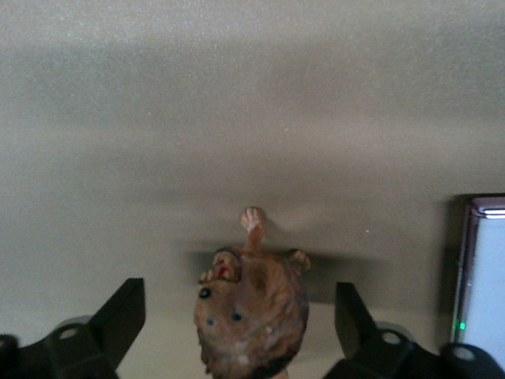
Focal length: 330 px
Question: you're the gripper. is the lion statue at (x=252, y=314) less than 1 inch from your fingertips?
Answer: No.

